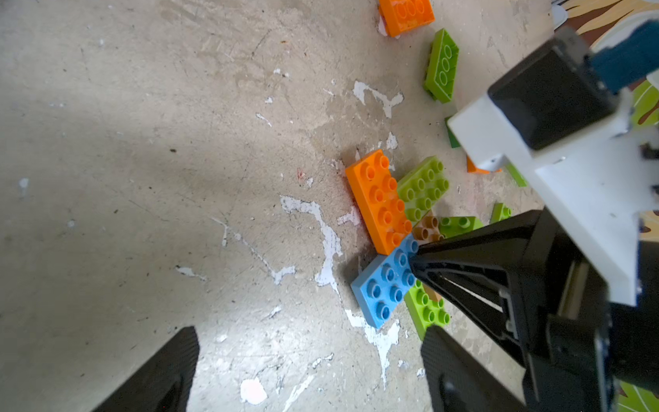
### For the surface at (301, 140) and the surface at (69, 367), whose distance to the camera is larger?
the surface at (301, 140)

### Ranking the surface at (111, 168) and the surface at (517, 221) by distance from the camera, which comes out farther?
the surface at (517, 221)

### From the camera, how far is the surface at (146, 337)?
11.5 cm

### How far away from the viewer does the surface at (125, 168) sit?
11.2 cm

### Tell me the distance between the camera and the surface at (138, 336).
11.4 cm

